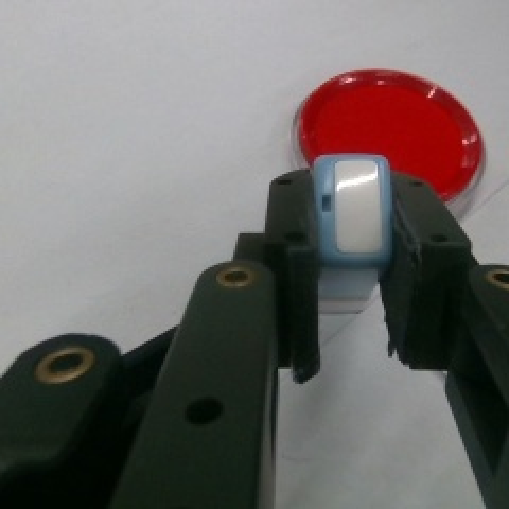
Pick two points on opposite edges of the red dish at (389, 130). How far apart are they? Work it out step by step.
Actual size ~ 7.5 cm
Opposite edges: (304, 102), (482, 152)
Size in pixels = sqrt((482 - 304)**2 + (152 - 102)**2) = 185 px
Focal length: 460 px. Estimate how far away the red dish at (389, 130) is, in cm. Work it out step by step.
Depth = focal length * actual size / size in pixels = 460 * 7.5 / 185 = 18.6 cm
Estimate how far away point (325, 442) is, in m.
0.137
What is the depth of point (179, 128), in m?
0.197
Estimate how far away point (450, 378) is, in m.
0.088
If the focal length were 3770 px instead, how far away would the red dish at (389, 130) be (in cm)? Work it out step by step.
Depth = focal length * actual size / size in pixels = 3770 * 7.5 / 185 = 152.8 cm
